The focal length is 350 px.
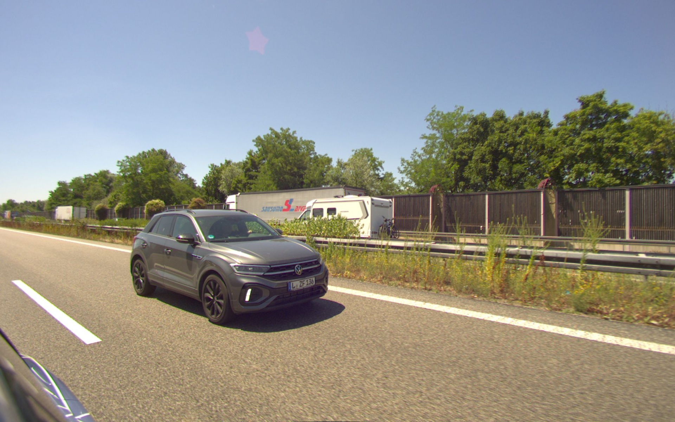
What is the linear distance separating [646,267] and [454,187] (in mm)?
28417

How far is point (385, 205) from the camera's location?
18.2m

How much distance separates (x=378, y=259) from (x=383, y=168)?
40807 mm

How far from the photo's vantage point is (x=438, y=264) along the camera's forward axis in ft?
24.8

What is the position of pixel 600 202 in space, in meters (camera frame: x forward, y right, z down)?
(22.62, 17.31, -0.44)

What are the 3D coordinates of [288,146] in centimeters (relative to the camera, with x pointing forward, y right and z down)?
(4408, -549, -777)

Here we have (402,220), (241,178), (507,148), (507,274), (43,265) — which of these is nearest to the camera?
(507,274)

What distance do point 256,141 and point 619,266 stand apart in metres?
44.2

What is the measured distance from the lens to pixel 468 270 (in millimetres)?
7235

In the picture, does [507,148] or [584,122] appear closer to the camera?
[584,122]

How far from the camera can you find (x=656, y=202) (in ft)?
66.9

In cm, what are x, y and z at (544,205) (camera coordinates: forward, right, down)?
(2370, 1433, -25)

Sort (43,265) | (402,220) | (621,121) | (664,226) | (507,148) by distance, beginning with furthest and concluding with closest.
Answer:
1. (507,148)
2. (621,121)
3. (664,226)
4. (402,220)
5. (43,265)

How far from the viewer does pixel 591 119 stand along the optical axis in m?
24.8

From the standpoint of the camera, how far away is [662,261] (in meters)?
5.56

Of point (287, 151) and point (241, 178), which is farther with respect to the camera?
point (241, 178)

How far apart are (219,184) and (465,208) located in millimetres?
37162

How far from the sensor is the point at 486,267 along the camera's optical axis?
726cm

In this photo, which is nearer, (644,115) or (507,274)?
(507,274)

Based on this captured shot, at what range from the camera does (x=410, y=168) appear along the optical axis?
3415cm

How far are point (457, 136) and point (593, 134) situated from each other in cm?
941

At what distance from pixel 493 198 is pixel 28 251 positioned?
27.5m

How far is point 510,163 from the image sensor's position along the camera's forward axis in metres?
26.6
